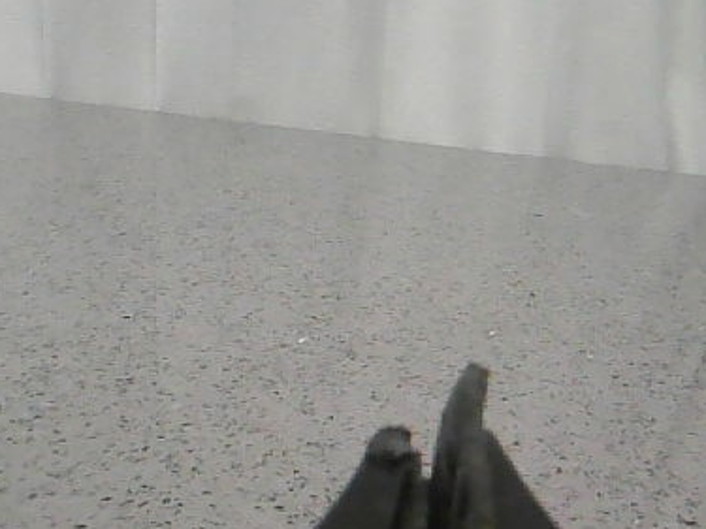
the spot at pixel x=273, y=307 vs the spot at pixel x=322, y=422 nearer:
The spot at pixel x=322, y=422
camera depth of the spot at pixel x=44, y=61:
79.1 centimeters
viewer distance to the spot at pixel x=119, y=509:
27.4 centimeters
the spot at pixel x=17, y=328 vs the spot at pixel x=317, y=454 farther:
The spot at pixel x=17, y=328
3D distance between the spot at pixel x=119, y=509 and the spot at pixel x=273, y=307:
16.1 centimeters
